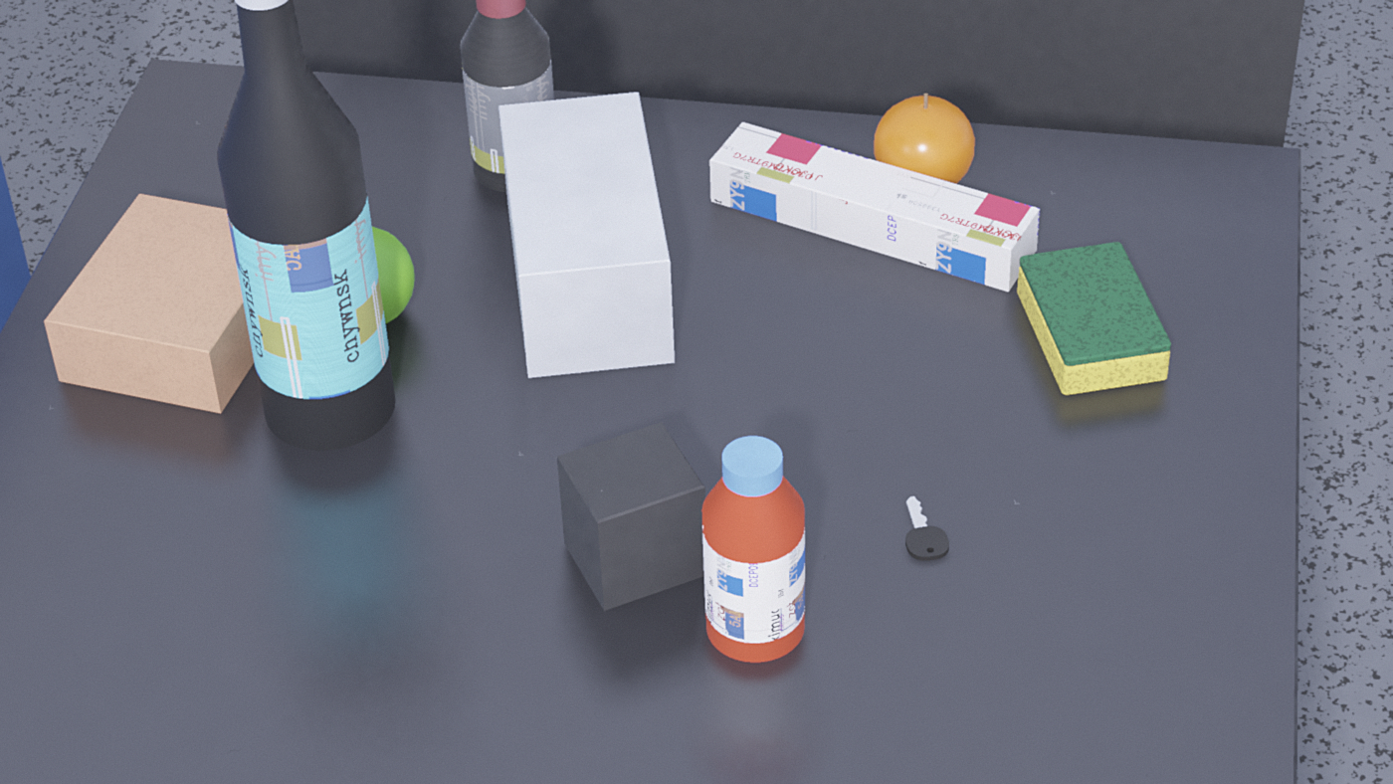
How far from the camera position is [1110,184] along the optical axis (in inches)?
66.27

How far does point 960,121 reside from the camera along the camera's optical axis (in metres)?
1.65

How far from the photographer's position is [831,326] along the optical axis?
1.59 meters

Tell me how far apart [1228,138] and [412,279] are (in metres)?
0.75

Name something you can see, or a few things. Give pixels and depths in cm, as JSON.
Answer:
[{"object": "box", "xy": [875, 205], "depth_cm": 162.0}]

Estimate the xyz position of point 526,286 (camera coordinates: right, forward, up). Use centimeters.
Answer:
(-9.6, 151.6, 6.0)

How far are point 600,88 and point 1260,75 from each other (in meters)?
0.51

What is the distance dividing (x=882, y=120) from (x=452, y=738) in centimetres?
52.0

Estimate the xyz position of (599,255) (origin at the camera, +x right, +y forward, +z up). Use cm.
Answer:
(-5.5, 152.1, 7.8)

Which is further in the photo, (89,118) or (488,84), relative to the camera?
(89,118)

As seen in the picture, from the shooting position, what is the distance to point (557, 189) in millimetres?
1568

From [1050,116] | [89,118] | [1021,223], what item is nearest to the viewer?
[1021,223]

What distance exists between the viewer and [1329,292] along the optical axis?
252.5cm

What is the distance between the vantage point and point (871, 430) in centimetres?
152.1

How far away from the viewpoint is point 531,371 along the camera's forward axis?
1.56m

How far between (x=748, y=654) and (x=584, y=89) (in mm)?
827

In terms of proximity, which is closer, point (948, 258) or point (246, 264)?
point (246, 264)

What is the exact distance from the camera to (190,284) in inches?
61.42
